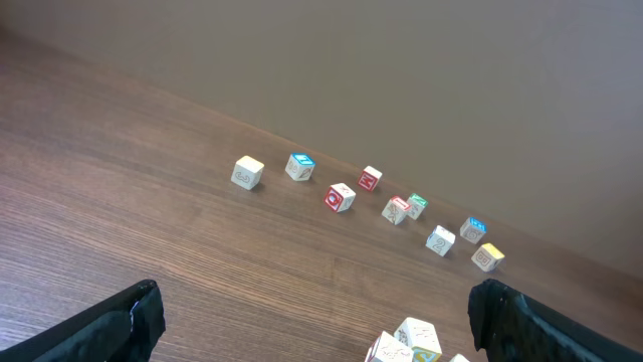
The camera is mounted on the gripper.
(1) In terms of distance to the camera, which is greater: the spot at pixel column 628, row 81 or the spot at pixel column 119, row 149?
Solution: The spot at pixel column 628, row 81, it's more distant.
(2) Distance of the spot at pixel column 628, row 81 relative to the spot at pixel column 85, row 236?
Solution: It comes to 79.6 cm.
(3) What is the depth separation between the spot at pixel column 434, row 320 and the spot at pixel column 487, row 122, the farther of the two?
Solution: Roughly 22.2 cm farther from the camera.
